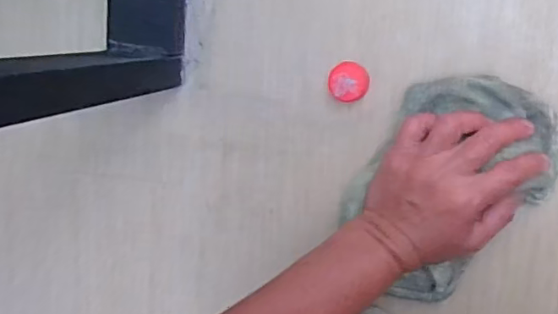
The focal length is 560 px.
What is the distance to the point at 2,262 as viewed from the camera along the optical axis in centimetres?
51.3

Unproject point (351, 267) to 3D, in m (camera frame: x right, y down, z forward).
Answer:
(0.048, 0.071, 0.368)

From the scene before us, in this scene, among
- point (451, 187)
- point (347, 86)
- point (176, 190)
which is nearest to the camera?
point (451, 187)

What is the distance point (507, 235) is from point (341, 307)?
0.144 meters

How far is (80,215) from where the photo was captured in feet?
1.620

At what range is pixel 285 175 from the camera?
1.463 feet

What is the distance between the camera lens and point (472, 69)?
0.381m

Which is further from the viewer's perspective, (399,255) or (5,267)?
(5,267)

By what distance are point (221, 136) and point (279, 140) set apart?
0.046 m

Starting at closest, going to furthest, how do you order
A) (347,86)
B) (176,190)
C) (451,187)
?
(451,187), (347,86), (176,190)

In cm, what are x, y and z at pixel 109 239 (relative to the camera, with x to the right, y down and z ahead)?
(-13.0, 6.4, 49.1)

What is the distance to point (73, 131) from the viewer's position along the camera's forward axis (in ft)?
1.527

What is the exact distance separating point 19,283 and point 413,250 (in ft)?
1.086

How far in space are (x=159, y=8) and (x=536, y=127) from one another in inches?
11.34

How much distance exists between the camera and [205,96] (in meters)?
0.451

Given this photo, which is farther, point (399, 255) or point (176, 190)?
point (176, 190)

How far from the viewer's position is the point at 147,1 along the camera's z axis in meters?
0.426

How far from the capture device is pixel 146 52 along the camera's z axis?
1.405 feet

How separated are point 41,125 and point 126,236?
10.7 centimetres

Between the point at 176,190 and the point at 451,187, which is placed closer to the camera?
the point at 451,187

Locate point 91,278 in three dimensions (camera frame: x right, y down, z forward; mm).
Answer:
(-145, 95, 502)

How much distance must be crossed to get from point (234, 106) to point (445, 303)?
0.225 meters

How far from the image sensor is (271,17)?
1.378ft
